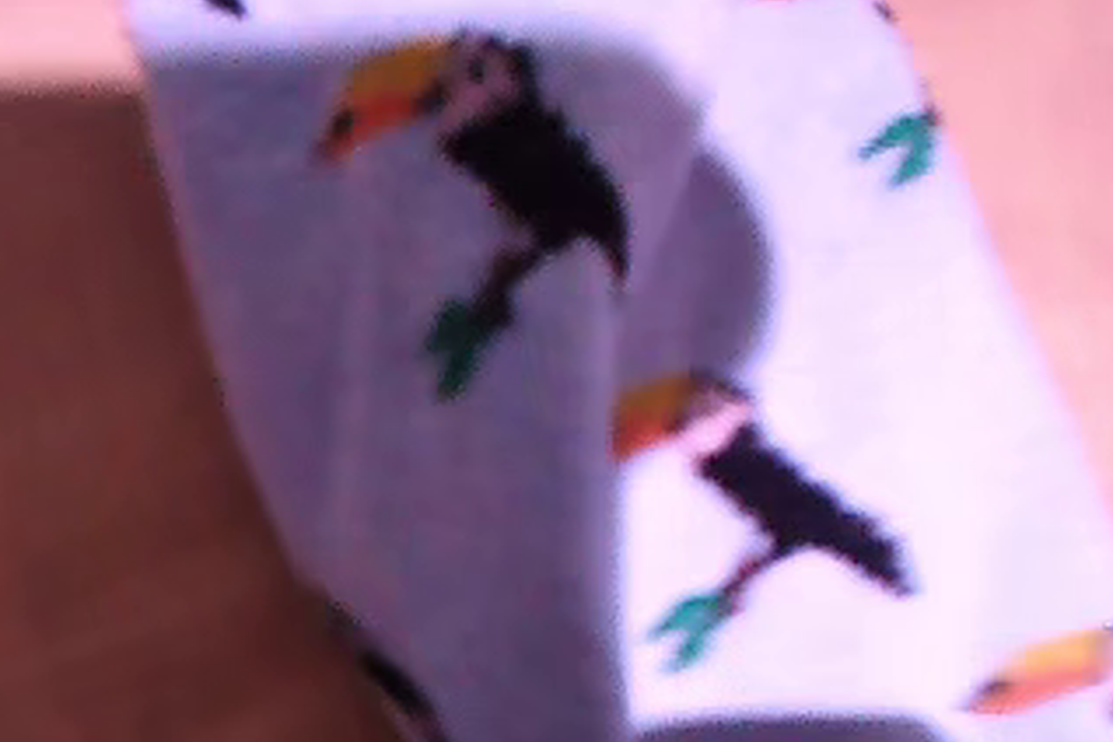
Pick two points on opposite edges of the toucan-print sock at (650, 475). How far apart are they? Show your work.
True span ≈ 6.1 cm
Opposite edges: (331, 595), (1027, 335)
Apparent span = √((1027 - 331)² + (595 - 335)²) = 743 px
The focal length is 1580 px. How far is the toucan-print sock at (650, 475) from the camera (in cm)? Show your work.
Distance from the camera = focal length · true span / apparent span = 1580 · 6.1 / 743 = 13.0 cm
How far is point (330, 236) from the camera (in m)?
0.12
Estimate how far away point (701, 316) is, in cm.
12.7
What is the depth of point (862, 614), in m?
0.13
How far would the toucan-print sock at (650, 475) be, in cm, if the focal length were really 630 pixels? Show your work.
Distance from the camera = focal length · true span / apparent span = 630 · 6.1 / 743 = 5.2 cm
